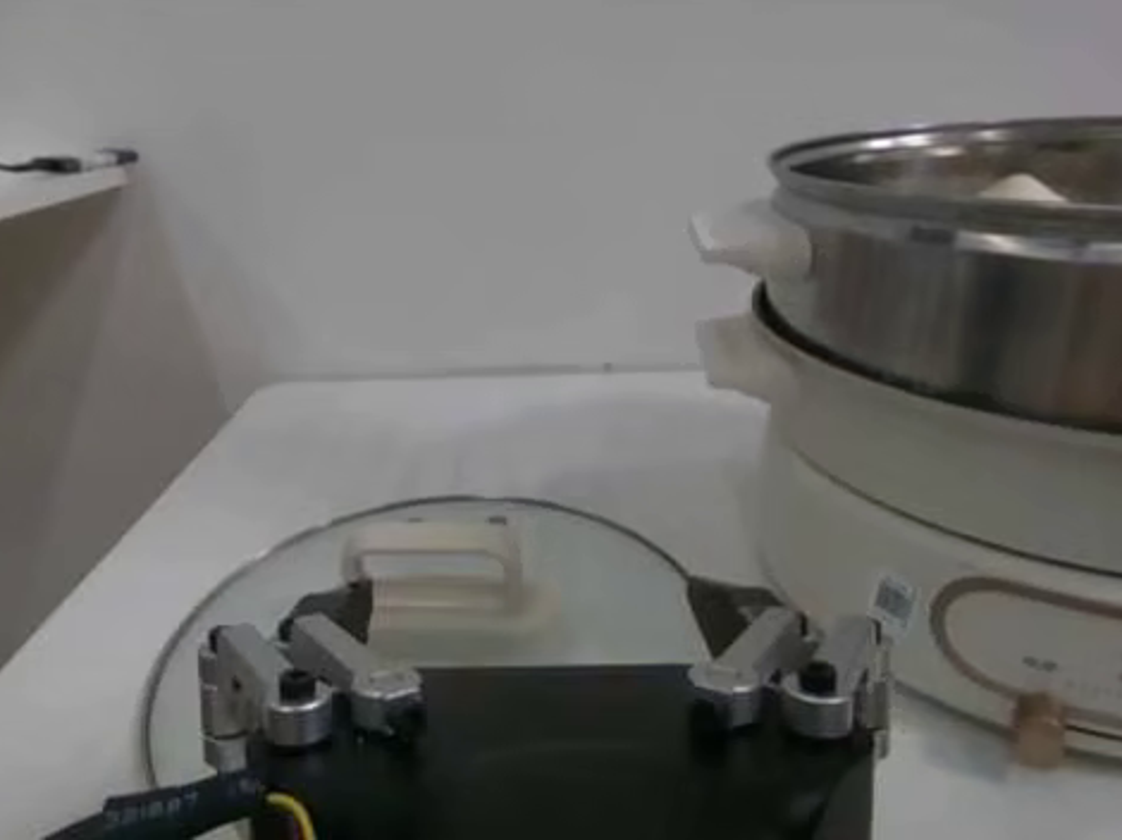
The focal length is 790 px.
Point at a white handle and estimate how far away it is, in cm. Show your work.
Position in the image: (748, 237)
Edge pixels: (693, 241), (808, 241)
Apparent span = 808 − 693 = 115 px
True span ≈ 4.9 cm
Depth = focal length × true span ÷ apparent span = 790 × 4.9 ÷ 115 = 33.7 cm
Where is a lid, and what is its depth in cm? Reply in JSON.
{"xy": [519, 583], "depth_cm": 37.3}
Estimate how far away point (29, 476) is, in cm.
81.5
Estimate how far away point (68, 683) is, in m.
0.40
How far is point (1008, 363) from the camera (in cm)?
26.8
